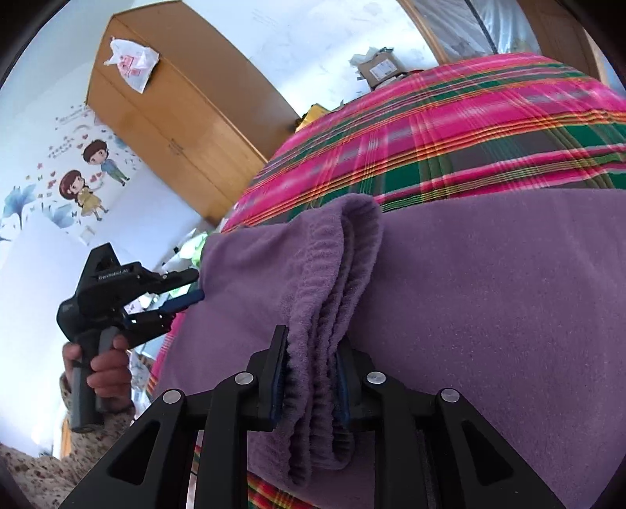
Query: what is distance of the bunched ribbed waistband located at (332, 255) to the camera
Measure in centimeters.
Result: Roughly 11.7 centimeters from the viewpoint.
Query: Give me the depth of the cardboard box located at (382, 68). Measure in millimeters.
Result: Roughly 848 millimeters from the viewpoint.
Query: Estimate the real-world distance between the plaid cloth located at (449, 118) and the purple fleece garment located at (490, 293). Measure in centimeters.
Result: That's roughly 23.4 centimeters.
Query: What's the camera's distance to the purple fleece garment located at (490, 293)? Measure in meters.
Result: It's about 0.086 meters away.
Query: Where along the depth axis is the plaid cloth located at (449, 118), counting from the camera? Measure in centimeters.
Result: Looks like 20.5 centimeters.
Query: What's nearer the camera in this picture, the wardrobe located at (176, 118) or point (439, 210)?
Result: Point (439, 210).
